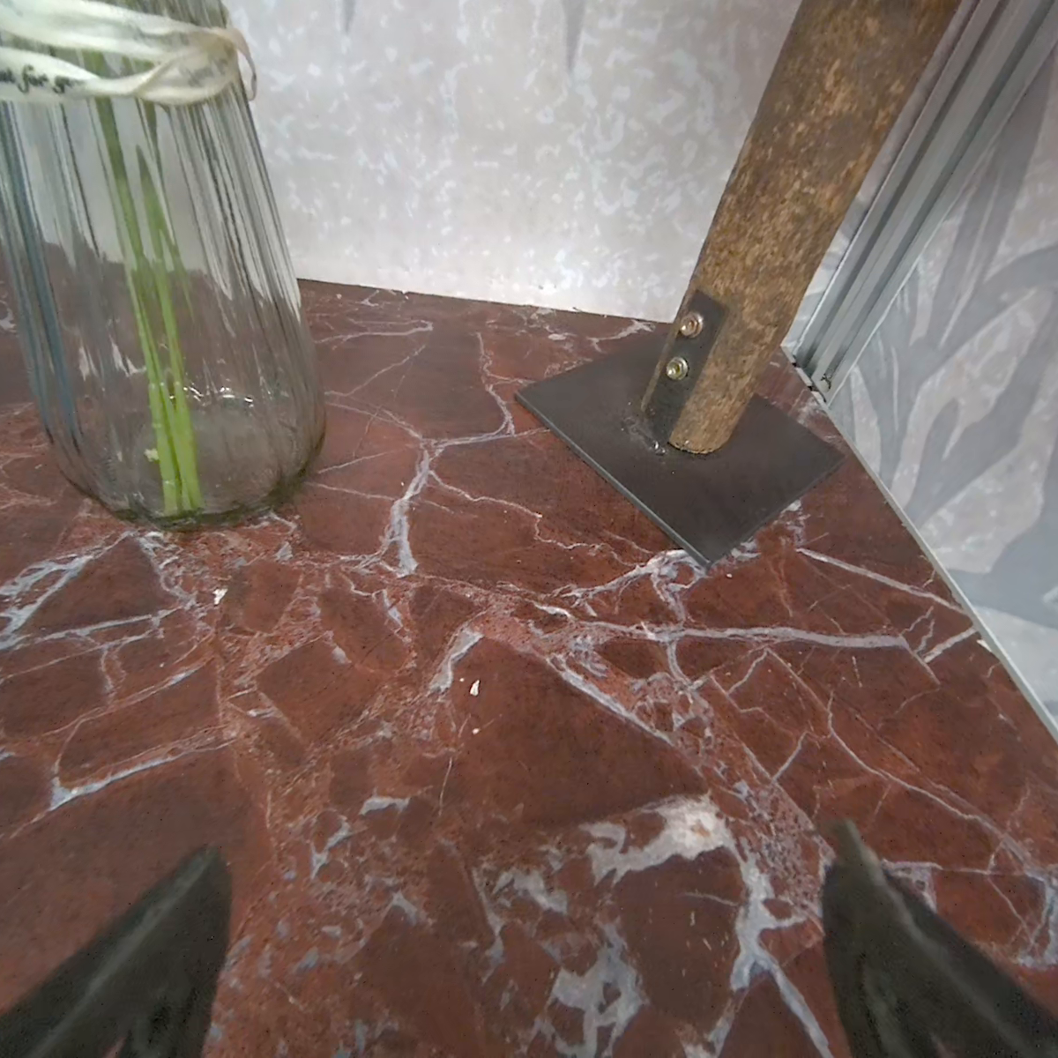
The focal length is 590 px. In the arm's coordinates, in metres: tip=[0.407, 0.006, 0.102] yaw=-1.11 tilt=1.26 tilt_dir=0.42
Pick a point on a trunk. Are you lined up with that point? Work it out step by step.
Trunk: at (776, 229)
Going straight down, the gripper lands at: (470, 1000)
Offset right in the picture ≈ 0.100 m
Offset up in the picture ≈ 0.234 m
Picture right, in the arm's axes = (cos(yaw), sin(yaw)) = (cos(-1.11), sin(-1.11)) = (0.445, -0.896)
Picture up, in the arm's axes = (-sin(yaw), cos(yaw)) = (0.896, 0.445)
Move = offset right · picture right + offset up · picture up = 0.100 · (0.445, -0.896) + 0.234 · (0.896, 0.445) = (0.254, 0.015) m
Goal = tip + move = (0.407, 0.006) + (0.254, 0.015) = (0.661, 0.021) m
Distance to move = √(0.254² + 0.015²) = 0.254 m
Lined up (within 0.02 m)? 0.254 ≥ 0.02, so no
